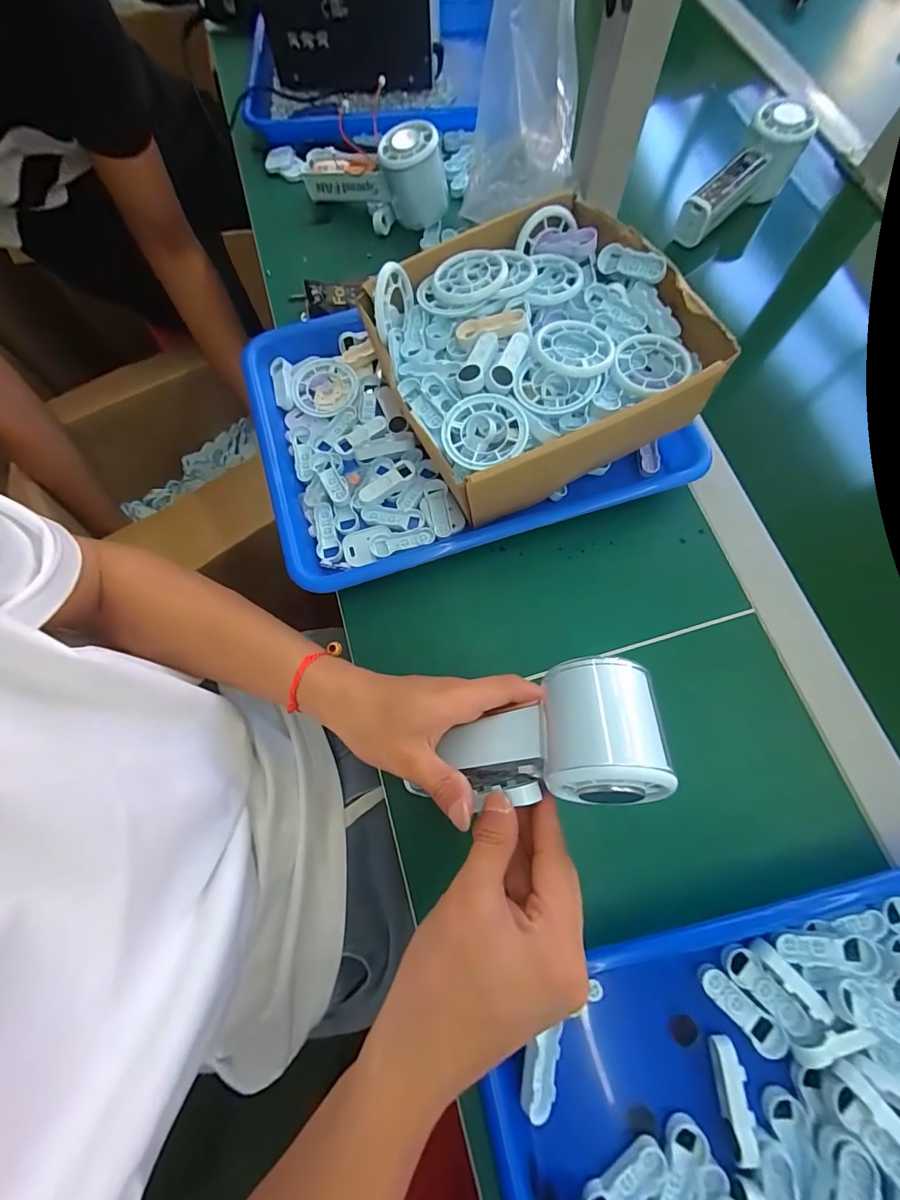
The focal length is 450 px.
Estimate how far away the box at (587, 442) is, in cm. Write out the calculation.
Edges: (404, 417), (682, 273)
True size ≈ 24.1 cm
Size in the image = √((682 - 404)² + (417 - 273)²) = 313 px
Depth = focal length × true size / size in the image = 450 × 24.1 / 313 = 34.6 cm
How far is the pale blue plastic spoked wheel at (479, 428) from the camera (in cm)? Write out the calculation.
Edges: (441, 433), (529, 433)
True size ≈ 6.1 cm
Size in the image = 529 - 441 = 88 px
Depth = focal length × true size / size in the image = 450 × 6.1 / 88 = 31.2 cm
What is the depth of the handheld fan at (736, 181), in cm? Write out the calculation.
Edges: (805, 104), (690, 249)
True size ≈ 18.4 cm
Size in the image = √((805 - 690)² + (249 - 104)²) = 185 px
Depth = focal length × true size / size in the image = 450 × 18.4 / 185 = 44.8 cm
